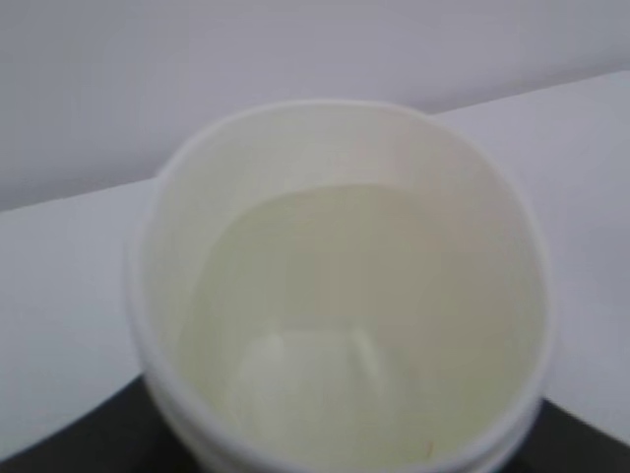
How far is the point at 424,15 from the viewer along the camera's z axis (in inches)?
13.38

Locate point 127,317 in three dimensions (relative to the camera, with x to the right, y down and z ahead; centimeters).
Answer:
(-8.3, 4.3, 21.5)

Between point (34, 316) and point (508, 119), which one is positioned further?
point (508, 119)

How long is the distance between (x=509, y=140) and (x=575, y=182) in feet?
0.194

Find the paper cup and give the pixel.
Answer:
[345, 297]

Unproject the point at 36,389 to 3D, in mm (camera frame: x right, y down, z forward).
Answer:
(-106, 65, 187)

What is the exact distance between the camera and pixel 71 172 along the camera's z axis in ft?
1.038

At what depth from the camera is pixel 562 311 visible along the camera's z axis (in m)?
0.207

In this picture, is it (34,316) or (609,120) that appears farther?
(609,120)

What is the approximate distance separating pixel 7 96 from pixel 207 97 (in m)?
0.112

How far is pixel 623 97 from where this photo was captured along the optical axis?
15.00 inches

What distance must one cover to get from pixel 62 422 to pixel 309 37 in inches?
10.06

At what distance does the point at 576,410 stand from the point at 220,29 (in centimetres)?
26.8

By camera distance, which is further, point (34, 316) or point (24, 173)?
point (24, 173)

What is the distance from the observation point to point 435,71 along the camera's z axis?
0.371 m

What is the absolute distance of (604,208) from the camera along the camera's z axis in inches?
10.44

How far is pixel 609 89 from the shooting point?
0.394 metres

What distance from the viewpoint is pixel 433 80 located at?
37.5 cm
